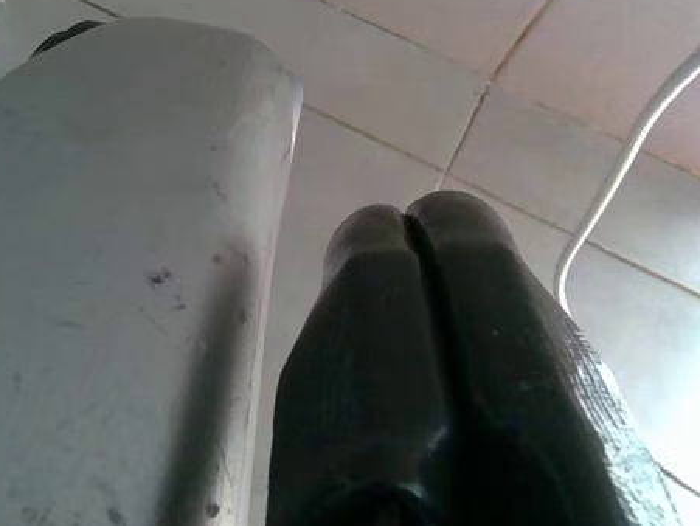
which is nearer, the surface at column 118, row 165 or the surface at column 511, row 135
surface at column 118, row 165
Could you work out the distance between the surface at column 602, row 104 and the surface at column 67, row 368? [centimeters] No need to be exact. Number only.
49
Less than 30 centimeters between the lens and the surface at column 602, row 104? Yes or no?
no
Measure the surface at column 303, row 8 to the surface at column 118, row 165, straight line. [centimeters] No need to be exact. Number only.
40
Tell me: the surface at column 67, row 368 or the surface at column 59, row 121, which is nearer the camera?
surface at column 67, row 368
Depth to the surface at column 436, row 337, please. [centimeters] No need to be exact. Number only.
7
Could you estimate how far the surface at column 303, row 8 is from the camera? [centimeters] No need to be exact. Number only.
46
